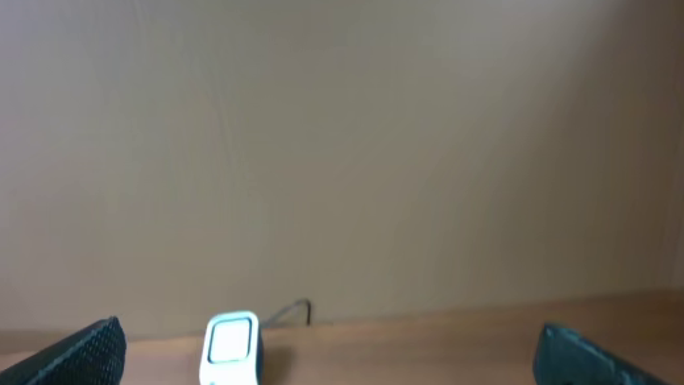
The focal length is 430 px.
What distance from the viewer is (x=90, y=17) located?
60.0cm

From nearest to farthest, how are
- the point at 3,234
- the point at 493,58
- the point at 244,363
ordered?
the point at 493,58
the point at 244,363
the point at 3,234

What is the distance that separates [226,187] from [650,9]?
0.674 m

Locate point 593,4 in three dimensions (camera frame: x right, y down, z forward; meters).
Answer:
(0.345, -0.258, 0.587)

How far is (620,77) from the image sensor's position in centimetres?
62.8

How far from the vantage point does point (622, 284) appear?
77.8 centimetres

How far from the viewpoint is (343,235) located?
2.444 feet

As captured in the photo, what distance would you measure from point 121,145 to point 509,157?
62.2 centimetres

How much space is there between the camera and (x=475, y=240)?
746 millimetres

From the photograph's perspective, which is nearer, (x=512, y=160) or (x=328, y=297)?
(x=512, y=160)

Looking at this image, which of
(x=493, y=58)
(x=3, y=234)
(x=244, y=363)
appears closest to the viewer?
(x=493, y=58)

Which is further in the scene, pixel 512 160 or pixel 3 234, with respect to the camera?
pixel 3 234

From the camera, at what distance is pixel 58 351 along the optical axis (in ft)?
0.241

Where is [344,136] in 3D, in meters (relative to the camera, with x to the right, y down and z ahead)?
(0.004, -0.088, 0.669)

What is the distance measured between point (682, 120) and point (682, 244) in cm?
22.6

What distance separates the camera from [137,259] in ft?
2.526

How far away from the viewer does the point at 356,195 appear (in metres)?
0.712

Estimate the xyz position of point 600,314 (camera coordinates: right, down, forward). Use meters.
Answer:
(0.443, 0.209, 0.745)

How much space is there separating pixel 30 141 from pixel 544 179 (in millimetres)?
840

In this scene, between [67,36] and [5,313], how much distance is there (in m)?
0.583

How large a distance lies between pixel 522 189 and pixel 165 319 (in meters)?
0.700

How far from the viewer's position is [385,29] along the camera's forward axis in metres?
0.601
